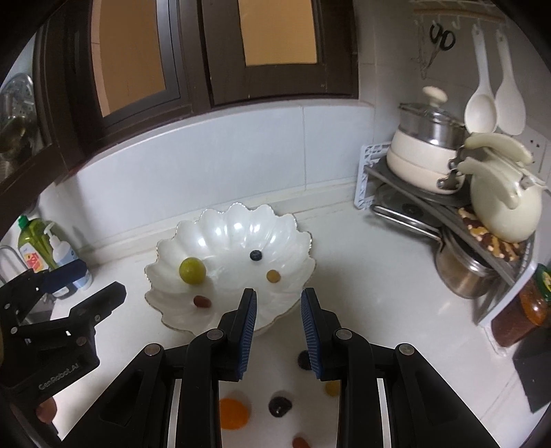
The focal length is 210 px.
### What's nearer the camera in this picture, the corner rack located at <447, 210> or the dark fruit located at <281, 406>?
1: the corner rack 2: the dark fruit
2

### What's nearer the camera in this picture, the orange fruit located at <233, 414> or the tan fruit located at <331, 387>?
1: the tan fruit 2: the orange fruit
2

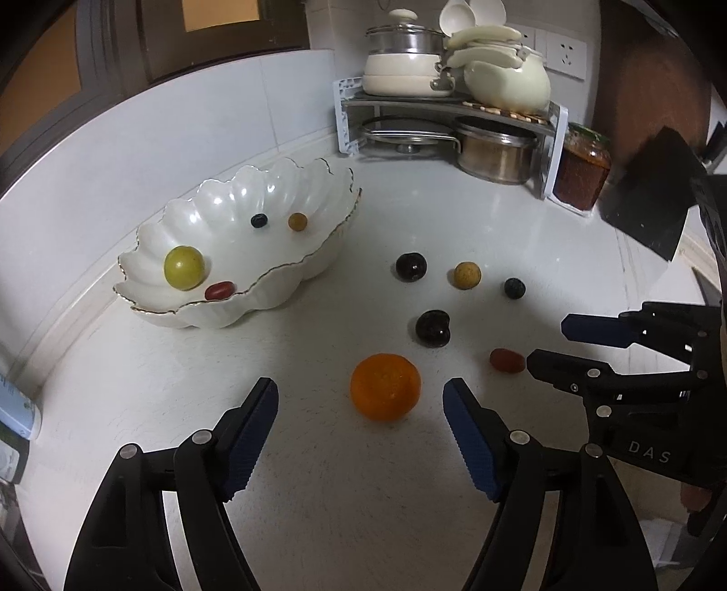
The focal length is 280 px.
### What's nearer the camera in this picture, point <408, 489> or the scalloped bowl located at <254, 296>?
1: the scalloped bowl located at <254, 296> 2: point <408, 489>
2

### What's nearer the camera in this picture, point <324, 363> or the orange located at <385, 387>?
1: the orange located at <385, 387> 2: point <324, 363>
1

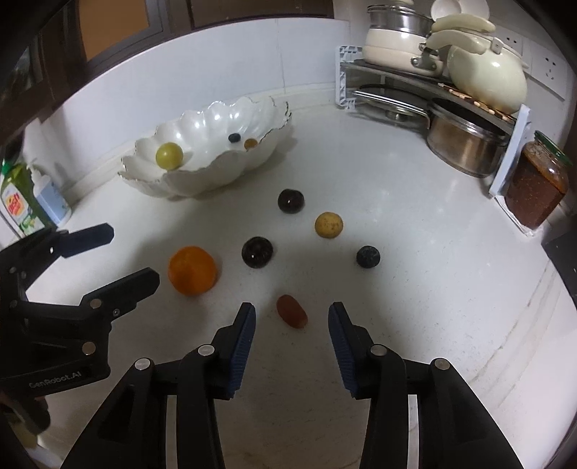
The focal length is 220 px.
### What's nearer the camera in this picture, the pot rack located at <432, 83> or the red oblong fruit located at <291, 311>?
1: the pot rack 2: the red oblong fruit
2

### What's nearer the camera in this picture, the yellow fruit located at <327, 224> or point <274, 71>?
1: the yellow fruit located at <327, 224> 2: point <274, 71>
1

